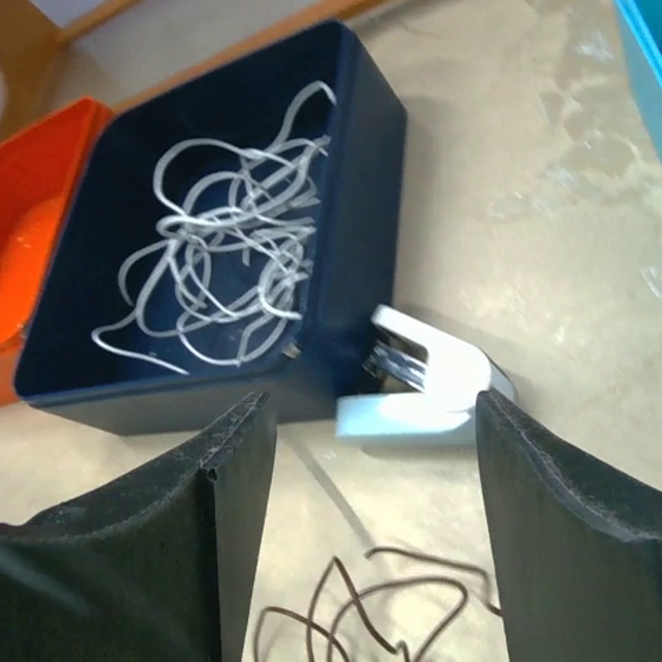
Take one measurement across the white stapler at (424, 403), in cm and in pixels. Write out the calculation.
Actual size ≈ 4.4 cm
Endpoints: (407, 445), (452, 337)
Size in pixels = sqrt((452 - 407)^2 + (445 - 337)^2) = 117 px
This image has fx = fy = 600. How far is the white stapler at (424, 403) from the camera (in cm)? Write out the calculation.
Depth = focal length * actual size / size in pixels = 600 * 4.4 / 117 = 22.6 cm
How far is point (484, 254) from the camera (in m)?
0.261
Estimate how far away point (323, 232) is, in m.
0.234
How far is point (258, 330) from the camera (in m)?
0.302
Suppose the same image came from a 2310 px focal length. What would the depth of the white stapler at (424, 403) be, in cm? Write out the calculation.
Depth = focal length * actual size / size in pixels = 2310 * 4.4 / 117 = 86.9 cm
